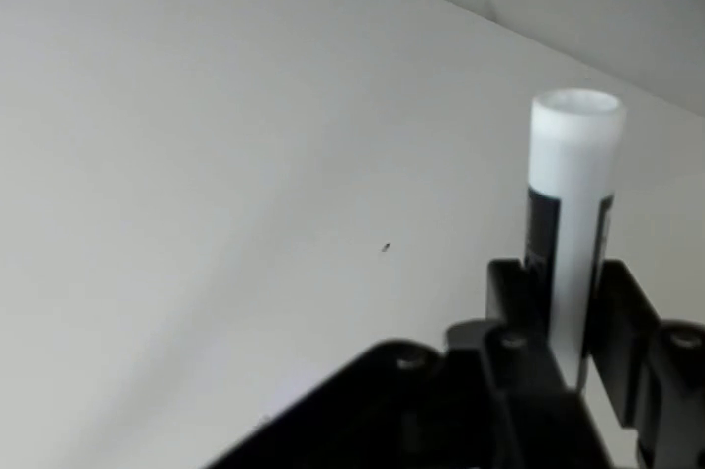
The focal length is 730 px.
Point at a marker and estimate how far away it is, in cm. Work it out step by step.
Position in the image: (577, 116)
Endpoints: (527, 234), (604, 240)
Size in pixels = √((604 − 527)² + (240 − 234)²) = 77 px
True size ≈ 1.6 cm
Depth = focal length × true size ÷ size in pixels = 730 × 1.6 ÷ 77 = 15.2 cm
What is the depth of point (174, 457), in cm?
26.9
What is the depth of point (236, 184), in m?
0.37
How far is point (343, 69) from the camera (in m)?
0.45
